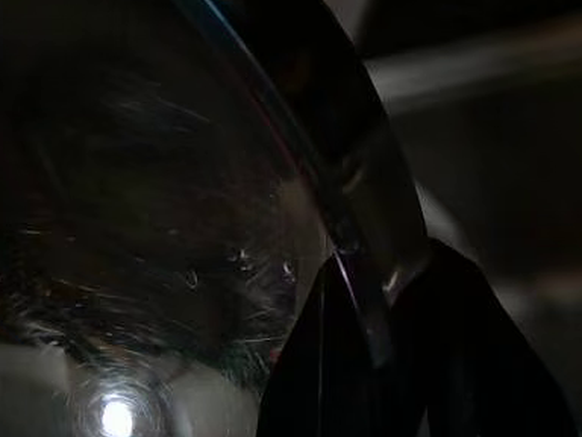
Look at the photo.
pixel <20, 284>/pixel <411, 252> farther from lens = Pixel <20, 284>.
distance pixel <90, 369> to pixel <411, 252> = 105 mm.
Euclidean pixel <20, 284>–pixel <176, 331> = 44 mm.
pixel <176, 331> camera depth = 143 mm.
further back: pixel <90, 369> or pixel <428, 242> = Pixel <90, 369>.
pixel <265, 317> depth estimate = 126 mm.
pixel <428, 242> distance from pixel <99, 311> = 93 mm.
